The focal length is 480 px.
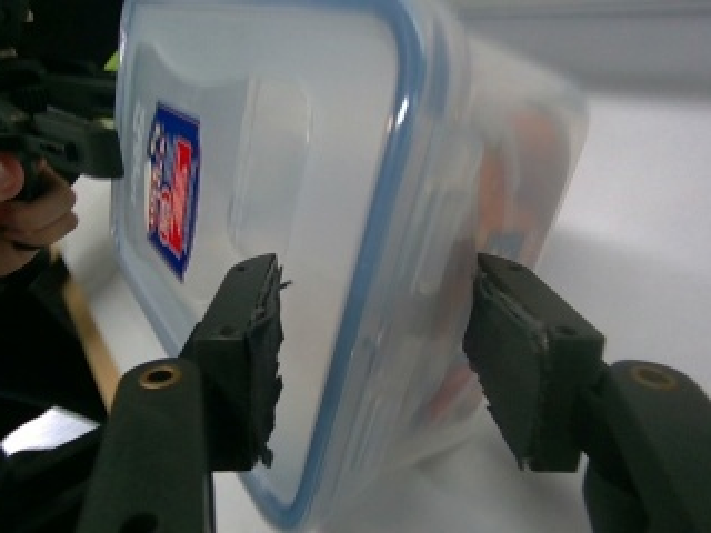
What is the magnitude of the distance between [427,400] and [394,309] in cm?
4.3

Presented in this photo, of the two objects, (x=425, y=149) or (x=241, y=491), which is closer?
(x=425, y=149)

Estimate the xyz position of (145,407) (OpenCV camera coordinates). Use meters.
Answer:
(-0.027, 0.018, 0.060)

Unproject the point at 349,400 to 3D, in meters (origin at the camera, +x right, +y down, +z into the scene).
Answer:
(-0.001, 0.026, 0.093)

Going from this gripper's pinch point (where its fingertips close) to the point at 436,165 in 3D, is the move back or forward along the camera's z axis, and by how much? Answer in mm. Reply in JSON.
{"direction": "back", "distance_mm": 28}

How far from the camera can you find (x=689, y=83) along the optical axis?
0.170 m

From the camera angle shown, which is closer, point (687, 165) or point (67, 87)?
point (687, 165)

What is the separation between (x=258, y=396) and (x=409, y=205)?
40mm

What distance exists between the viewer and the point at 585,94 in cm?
19.0

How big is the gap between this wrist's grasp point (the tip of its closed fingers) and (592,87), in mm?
140

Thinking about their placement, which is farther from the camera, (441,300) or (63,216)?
(63,216)

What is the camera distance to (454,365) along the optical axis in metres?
0.125

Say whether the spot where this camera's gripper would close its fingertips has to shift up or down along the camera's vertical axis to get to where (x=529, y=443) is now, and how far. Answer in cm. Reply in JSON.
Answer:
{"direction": "down", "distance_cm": 2.1}

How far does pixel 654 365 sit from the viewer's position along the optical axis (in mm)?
71

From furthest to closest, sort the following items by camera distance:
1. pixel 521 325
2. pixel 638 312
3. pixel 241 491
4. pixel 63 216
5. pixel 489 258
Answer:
pixel 63 216 > pixel 241 491 > pixel 638 312 > pixel 489 258 > pixel 521 325

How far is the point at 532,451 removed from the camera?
7.6 cm

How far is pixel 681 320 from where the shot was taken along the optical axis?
140mm

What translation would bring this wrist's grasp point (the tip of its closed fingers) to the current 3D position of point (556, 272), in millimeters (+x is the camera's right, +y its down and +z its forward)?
(64, -5, 54)

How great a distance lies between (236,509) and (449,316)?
0.142m

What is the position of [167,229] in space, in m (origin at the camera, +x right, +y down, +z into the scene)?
(-0.082, -0.016, 0.208)

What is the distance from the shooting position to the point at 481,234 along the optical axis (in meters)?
0.103

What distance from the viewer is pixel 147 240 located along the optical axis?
223mm

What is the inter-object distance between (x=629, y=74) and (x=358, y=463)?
17.3 centimetres

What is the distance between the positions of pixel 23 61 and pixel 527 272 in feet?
0.935

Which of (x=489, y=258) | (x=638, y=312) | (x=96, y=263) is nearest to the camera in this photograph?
(x=489, y=258)

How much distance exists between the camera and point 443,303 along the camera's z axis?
101 millimetres
